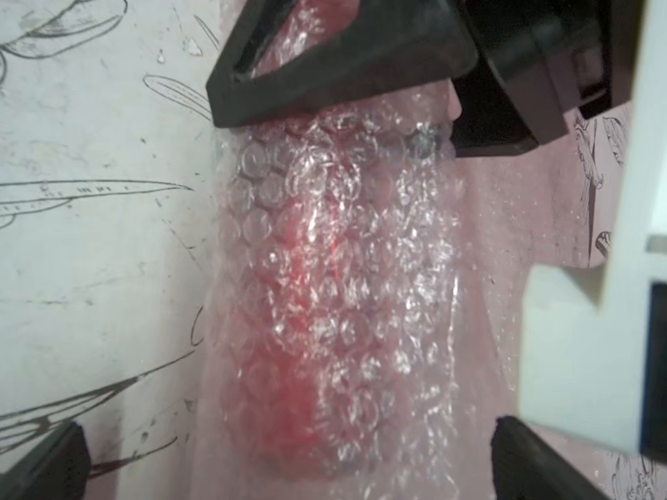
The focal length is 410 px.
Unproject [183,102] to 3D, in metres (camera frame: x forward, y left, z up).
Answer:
(0.143, 0.056, 0.051)

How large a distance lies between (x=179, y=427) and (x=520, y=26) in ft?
0.466

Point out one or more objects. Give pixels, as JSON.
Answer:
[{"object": "clear bubble-wrap sheet", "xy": [379, 206]}]

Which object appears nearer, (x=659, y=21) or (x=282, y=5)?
(x=659, y=21)

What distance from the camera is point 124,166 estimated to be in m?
0.129

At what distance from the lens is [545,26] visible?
85 millimetres

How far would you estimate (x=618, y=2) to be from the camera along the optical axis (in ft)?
0.258

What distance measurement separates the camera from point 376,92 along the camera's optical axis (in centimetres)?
9.3

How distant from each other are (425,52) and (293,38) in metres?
0.059

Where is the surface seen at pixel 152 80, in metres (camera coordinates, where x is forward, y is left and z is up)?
(0.136, 0.065, 0.056)

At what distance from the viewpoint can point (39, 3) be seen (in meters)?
0.114

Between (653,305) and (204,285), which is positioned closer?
(653,305)

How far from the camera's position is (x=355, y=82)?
0.090 metres

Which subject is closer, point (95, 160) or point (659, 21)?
point (659, 21)

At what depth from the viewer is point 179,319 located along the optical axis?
0.457 feet

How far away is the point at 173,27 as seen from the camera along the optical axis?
5.60 inches

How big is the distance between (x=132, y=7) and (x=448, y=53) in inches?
4.61

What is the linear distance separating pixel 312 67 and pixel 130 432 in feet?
0.376
